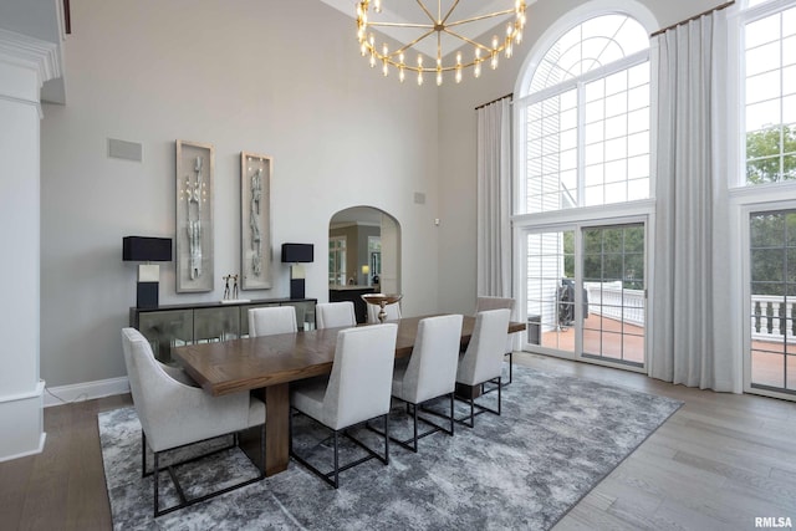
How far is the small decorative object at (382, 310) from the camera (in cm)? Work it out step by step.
Edges: (361, 297), (402, 297)
Actual size ≈ 35.4 cm
Size in pixels = 402 - 361 = 41 px
Focal length ≈ 400 px
Depth = focal length × actual size / size in pixels = 400 × 35.4 / 41 = 345.4 cm
